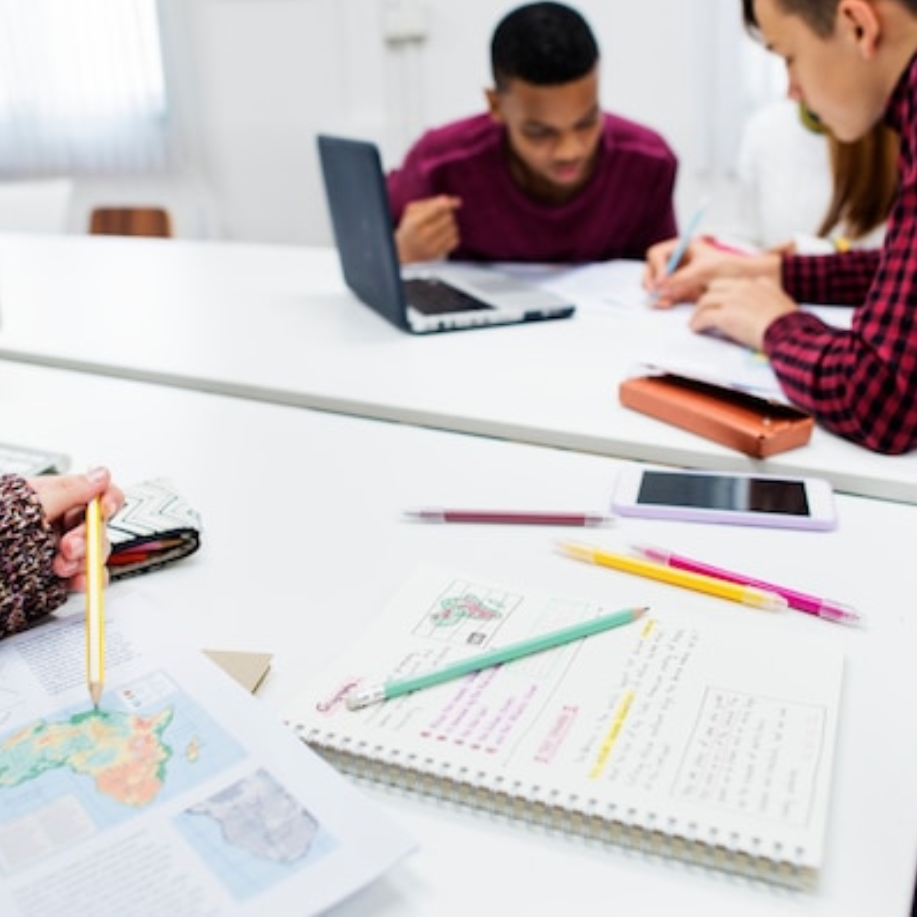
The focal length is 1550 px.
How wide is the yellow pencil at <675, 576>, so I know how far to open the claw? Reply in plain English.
The width of the yellow pencil at <675, 576> is 0.008 m.

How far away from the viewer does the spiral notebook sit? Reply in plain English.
The range from the camera to the spiral notebook is 0.701 m.

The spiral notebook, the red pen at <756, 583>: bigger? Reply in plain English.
The bigger of the two, the spiral notebook or the red pen at <756, 583>, is the spiral notebook.

